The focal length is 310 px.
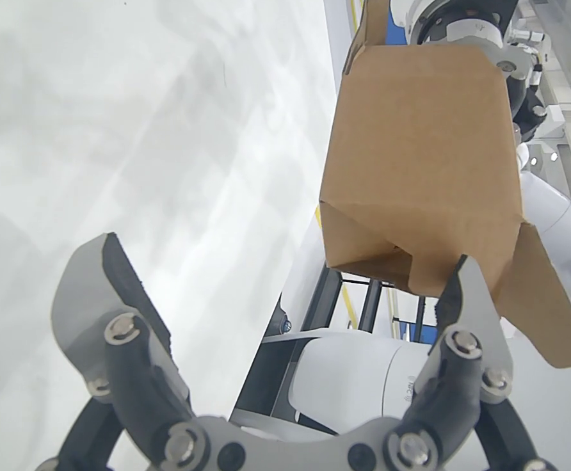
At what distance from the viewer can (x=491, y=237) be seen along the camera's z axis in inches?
4.48

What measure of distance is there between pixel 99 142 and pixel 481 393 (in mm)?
238

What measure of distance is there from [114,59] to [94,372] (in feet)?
0.69

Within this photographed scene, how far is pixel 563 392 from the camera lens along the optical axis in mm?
315

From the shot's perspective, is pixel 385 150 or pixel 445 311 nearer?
pixel 445 311

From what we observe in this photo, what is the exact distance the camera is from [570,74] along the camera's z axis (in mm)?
4587

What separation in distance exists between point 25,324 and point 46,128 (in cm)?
11.1

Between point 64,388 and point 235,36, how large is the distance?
13.53 inches

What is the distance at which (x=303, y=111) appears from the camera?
49.8 cm

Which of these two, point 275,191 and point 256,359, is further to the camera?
point 256,359

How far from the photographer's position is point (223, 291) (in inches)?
13.69

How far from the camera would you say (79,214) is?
19.5 centimetres

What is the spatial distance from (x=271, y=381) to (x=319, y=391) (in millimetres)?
214

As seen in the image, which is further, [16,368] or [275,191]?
[275,191]

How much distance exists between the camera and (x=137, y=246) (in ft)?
0.78

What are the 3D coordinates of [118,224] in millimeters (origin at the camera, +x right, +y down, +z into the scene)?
(-118, -7, 221)

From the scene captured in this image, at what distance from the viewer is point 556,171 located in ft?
14.64

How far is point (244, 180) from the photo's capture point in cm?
36.2

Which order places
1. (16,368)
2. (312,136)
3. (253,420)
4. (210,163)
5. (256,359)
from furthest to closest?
1. (256,359)
2. (253,420)
3. (312,136)
4. (210,163)
5. (16,368)

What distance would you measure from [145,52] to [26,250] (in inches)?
6.29

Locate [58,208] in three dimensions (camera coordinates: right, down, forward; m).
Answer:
(-0.135, -0.016, 0.184)

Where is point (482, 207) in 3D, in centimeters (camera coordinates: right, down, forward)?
(7.5, -1.1, 11.1)

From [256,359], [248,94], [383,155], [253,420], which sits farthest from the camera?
[256,359]
